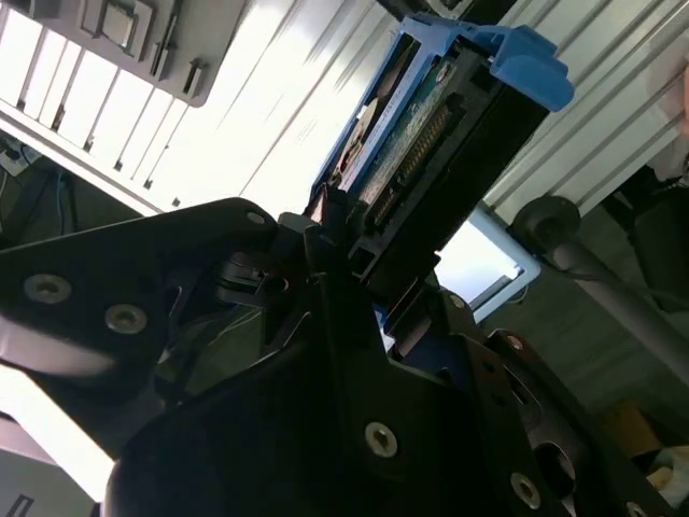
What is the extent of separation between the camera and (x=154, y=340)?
67 millimetres

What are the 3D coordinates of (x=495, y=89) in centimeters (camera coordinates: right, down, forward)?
(3.7, -4.1, 10.3)

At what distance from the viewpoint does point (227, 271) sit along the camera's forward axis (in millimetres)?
104

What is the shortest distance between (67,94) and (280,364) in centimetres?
54.4

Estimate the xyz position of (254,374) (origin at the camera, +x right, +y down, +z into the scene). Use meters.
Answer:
(-0.015, 0.020, 0.071)

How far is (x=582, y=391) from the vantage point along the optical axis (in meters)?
1.881

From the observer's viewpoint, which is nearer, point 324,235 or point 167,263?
point 167,263

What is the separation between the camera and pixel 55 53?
1.502 ft

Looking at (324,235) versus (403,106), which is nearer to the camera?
(324,235)

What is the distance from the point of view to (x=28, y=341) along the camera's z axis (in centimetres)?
6.1

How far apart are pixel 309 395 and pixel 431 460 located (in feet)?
0.073

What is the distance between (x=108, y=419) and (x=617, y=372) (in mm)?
2186

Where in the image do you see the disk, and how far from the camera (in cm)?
(431, 129), 11.6 cm

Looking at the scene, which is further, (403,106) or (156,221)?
(403,106)

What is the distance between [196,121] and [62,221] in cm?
123.0

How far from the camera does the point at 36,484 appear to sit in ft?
3.421

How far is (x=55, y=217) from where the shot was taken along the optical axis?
144.8 centimetres

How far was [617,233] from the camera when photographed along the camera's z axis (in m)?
1.485
